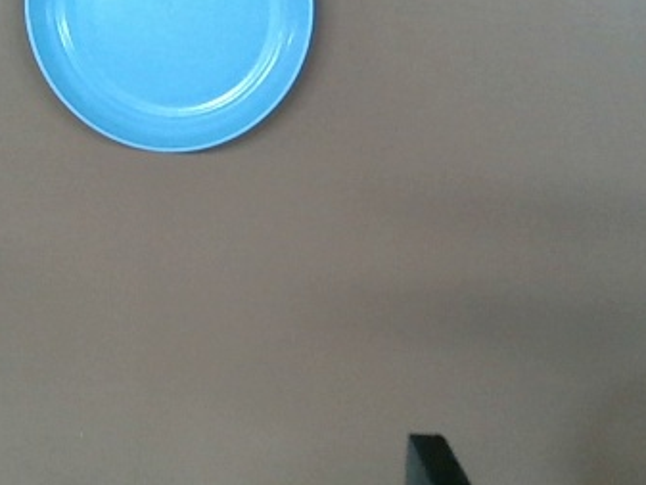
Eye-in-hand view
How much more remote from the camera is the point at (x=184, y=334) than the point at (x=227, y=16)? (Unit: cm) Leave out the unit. 7.9
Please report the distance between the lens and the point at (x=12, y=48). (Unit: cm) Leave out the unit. 51.1
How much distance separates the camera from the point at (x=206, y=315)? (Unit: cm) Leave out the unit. 58.4
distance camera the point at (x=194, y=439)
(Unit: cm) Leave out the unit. 61.7
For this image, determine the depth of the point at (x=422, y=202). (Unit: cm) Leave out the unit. 56.8
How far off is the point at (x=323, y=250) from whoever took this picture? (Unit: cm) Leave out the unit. 57.4
